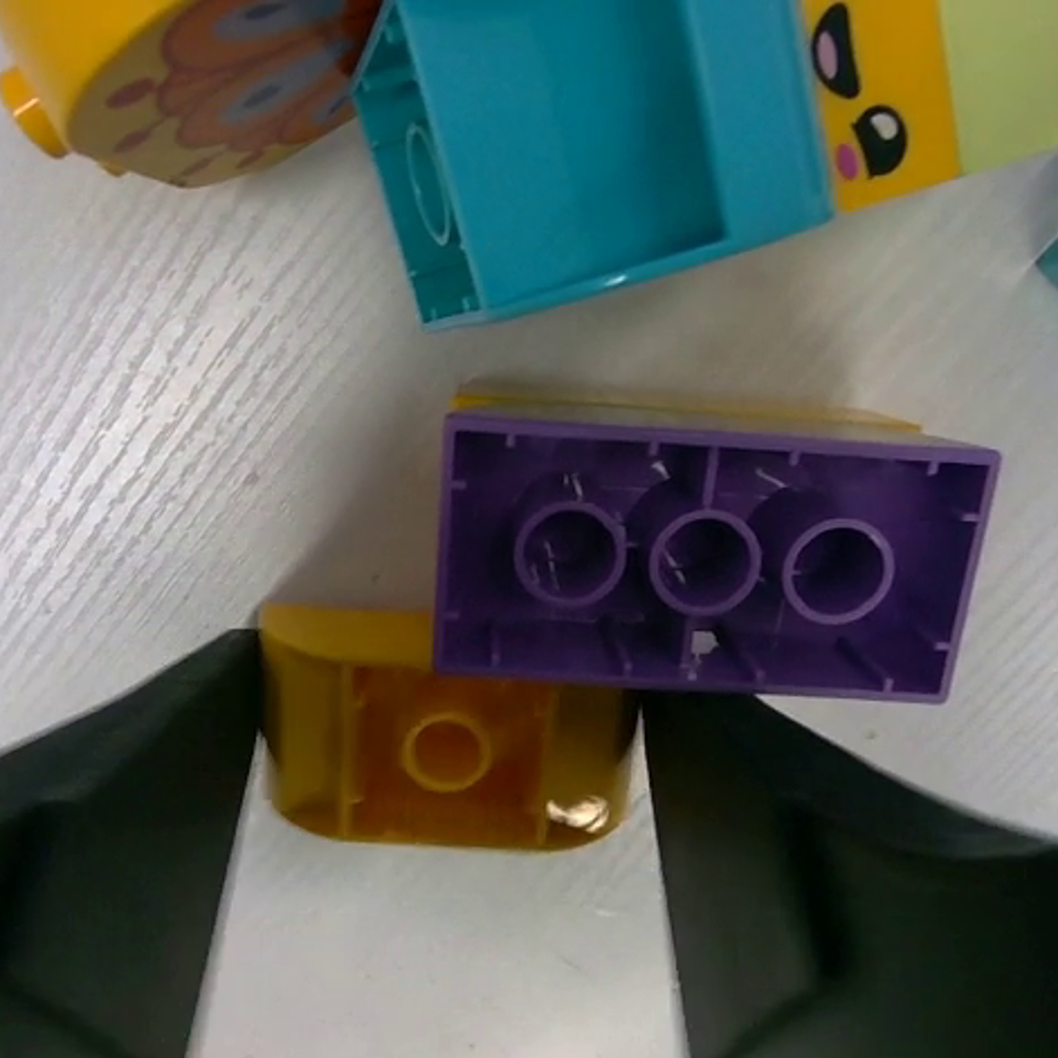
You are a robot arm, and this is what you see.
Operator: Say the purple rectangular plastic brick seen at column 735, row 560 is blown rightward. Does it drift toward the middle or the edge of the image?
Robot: the edge
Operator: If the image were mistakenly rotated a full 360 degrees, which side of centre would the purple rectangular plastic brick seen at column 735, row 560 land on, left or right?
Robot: right
